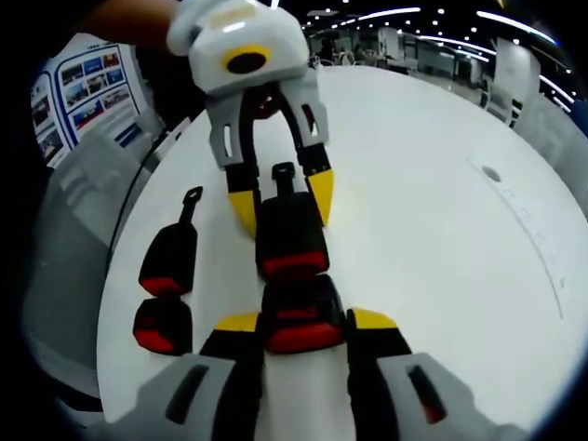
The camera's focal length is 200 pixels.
sensor-to-pixel (422, 336) distance:
10 cm
pixel (396, 81) distance from lens:
66 cm
camera-to-pixel (285, 266) distance:
13 cm
distance between pixel (422, 336) and pixel (285, 266):
11 cm
estimated 3D distance, pixel (177, 173) to pixel (396, 81):
97 cm
deeper object, pixel (302, 82) vs pixel (177, 173):
pixel (177, 173)
